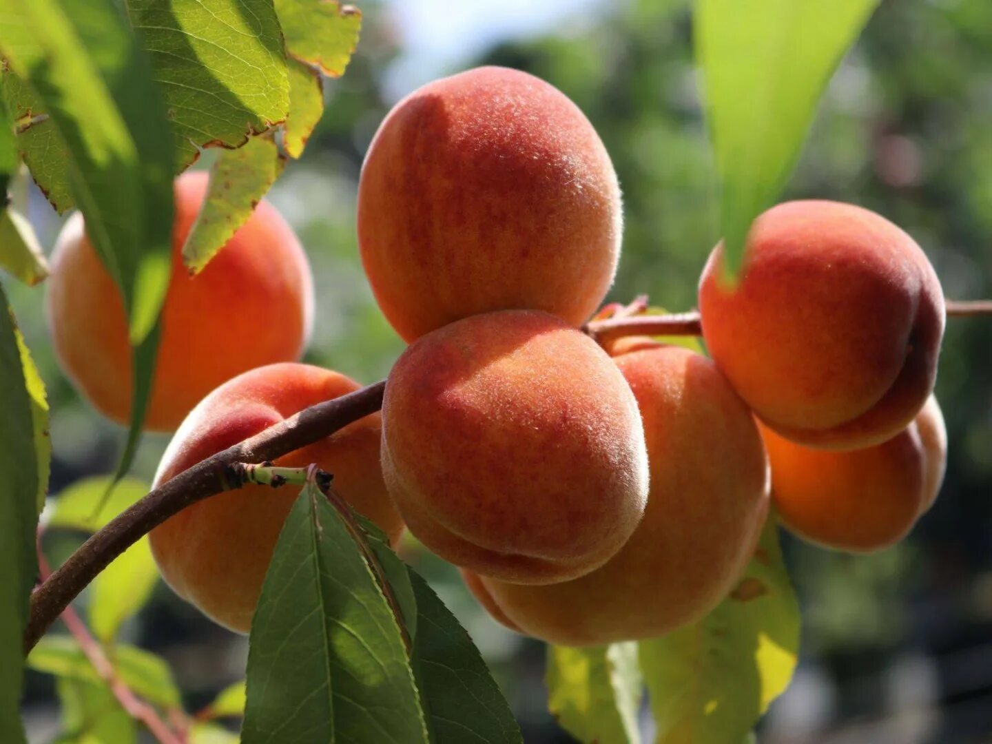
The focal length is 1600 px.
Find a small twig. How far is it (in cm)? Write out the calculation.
Location: (187, 495)
Edges: (24, 638), (384, 382)
Size in pixels = sqrt((384 - 24)**2 + (638 - 382)**2) = 442 px
Actual size ~ 9.5 cm
Depth = focal length * actual size / size in pixels = 1600 * 9.5 / 442 = 34.4 cm
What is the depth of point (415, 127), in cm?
37.8
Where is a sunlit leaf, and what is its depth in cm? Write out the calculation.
Location: (123, 665)
Edges: (32, 649), (175, 685)
Size in pixels = sqrt((175 - 32)**2 + (685 - 649)**2) = 147 px
Actual size ~ 5.1 cm
Depth = focal length * actual size / size in pixels = 1600 * 5.1 / 147 = 55.5 cm
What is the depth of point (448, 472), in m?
0.336
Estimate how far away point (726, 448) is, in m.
0.393
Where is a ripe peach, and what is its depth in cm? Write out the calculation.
Location: (674, 515)
Edges: (583, 643), (734, 393)
Size in pixels = sqrt((734 - 583)**2 + (643 - 393)**2) = 292 px
Actual size ~ 7.1 cm
Depth = focal length * actual size / size in pixels = 1600 * 7.1 / 292 = 38.9 cm
